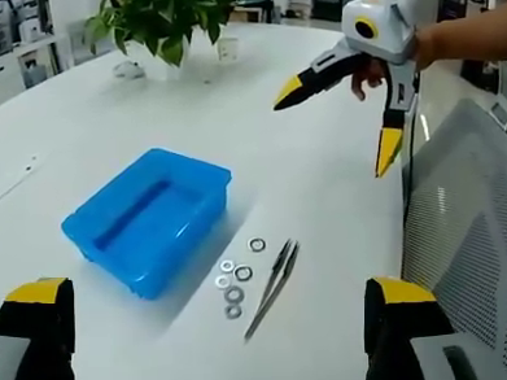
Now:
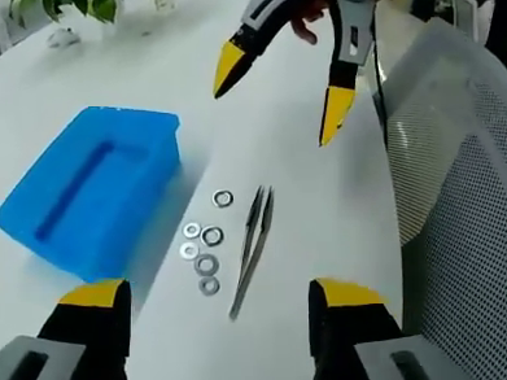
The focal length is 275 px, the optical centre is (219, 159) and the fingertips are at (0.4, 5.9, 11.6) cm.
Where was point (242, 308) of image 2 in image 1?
[255, 334]
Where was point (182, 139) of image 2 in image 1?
[231, 192]
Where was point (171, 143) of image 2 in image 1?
[222, 193]
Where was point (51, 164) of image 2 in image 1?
[116, 189]
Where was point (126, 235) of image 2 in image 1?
[174, 261]
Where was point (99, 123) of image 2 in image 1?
[161, 164]
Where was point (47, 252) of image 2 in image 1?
[104, 261]
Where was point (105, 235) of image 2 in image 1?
[161, 258]
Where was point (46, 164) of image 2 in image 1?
[112, 189]
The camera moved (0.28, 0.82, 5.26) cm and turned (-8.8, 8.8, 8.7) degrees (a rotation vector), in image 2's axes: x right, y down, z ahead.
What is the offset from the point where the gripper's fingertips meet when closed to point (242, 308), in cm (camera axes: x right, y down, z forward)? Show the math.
In image 1: (255, 334)
Lens distortion: too large to triangulate
Depth ≈ 17.6 cm
Right of the camera ≈ 1.7 cm
Down from the camera ≈ 10.7 cm
Offset = (right, down, depth) - fingertips = (1.7, 10.7, 17.6) - (0.4, 5.9, 11.6) = (1.3, 4.8, 6.0) cm
Between the fingers? no
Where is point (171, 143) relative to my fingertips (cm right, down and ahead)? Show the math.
In image 1: (222, 193)
Lens distortion: too large to triangulate
Depth ≈ 25.5 cm
Right of the camera = (x - centre x) · depth / focal length = (171 - 219) · 25.5 / 275 = -4.5 cm
Down from the camera = (y - centre y) · depth / focal length = (143 - 159) · 25.5 / 275 = -1.5 cm
Offset = (right, down, depth) - fingertips = (-4.5, -1.5, 25.5) - (0.4, 5.9, 11.6) = (-4.9, -7.4, 13.9) cm
Between the fingers? no
